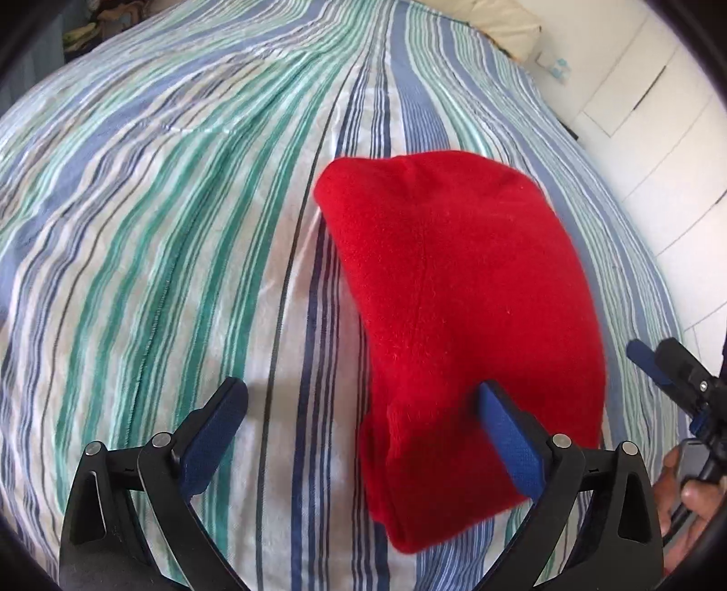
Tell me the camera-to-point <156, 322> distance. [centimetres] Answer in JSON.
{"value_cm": 10.5}
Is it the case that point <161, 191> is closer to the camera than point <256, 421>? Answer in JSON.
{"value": false}
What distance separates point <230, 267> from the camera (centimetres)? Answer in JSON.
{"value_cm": 13.0}
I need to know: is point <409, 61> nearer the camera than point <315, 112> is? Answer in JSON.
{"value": false}
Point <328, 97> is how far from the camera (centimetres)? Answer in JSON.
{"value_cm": 23.8}
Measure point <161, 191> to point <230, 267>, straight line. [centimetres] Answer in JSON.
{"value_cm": 7.8}
